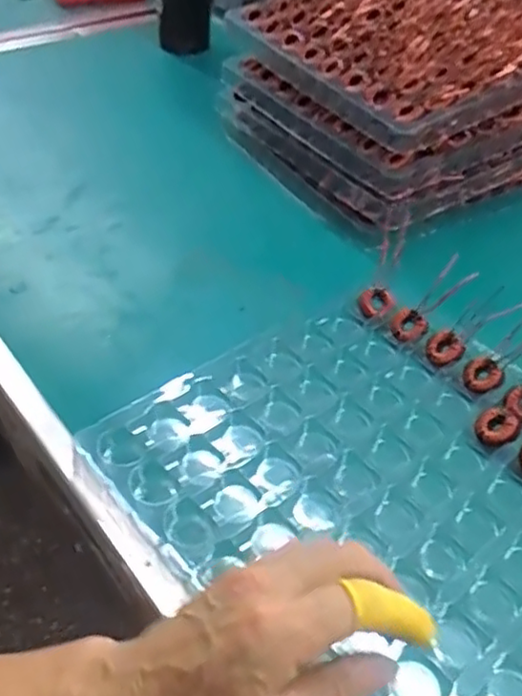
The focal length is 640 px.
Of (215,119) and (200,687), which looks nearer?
(200,687)

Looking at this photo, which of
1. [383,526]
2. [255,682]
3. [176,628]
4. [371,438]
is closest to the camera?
[255,682]

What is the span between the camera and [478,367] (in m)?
0.467

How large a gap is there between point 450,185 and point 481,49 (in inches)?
4.88

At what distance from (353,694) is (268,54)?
2.011 ft

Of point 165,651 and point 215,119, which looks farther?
point 215,119

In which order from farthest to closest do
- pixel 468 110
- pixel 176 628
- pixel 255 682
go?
pixel 468 110
pixel 176 628
pixel 255 682

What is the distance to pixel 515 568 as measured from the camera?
14.26 inches

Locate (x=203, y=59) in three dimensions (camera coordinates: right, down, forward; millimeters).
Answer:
(-83, -411, 941)

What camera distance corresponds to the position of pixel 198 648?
0.240 m

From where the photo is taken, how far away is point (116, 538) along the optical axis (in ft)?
1.267

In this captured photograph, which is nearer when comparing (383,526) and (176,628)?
(176,628)

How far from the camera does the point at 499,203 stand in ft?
2.133

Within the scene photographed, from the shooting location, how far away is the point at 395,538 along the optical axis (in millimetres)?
372

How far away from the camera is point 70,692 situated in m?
0.253

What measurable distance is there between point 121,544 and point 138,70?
30.44 inches

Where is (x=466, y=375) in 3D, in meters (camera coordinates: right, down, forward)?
(0.147, 0.021, 0.467)

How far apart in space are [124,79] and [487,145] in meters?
0.558

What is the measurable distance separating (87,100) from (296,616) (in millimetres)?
808

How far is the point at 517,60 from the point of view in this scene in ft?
1.910

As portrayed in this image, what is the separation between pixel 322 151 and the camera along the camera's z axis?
632 millimetres

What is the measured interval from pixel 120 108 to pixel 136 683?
82.6 cm

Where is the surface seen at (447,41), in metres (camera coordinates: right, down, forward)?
(0.173, -0.284, 0.619)
